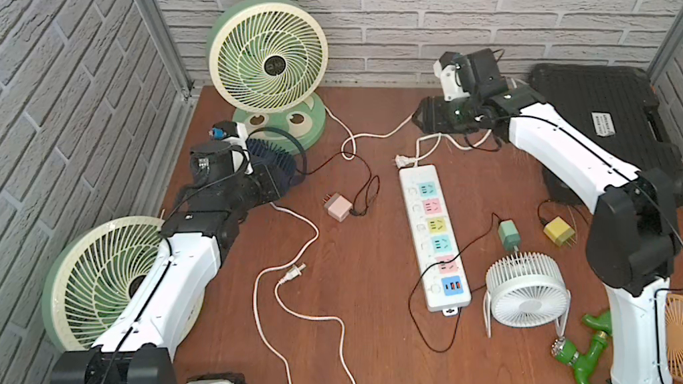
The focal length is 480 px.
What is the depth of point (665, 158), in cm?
100.3
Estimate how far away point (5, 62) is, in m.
0.689
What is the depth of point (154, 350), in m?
0.433
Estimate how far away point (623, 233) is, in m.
0.538
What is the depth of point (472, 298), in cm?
87.1
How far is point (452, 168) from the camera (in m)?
1.072
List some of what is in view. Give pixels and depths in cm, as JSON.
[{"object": "white small desk fan", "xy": [524, 290], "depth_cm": 77.2}]
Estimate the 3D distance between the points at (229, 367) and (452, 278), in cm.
42.1
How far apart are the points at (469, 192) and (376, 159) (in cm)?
21.7
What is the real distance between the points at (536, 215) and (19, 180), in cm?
90.2
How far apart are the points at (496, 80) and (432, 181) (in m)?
0.332
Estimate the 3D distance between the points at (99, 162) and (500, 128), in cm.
75.1
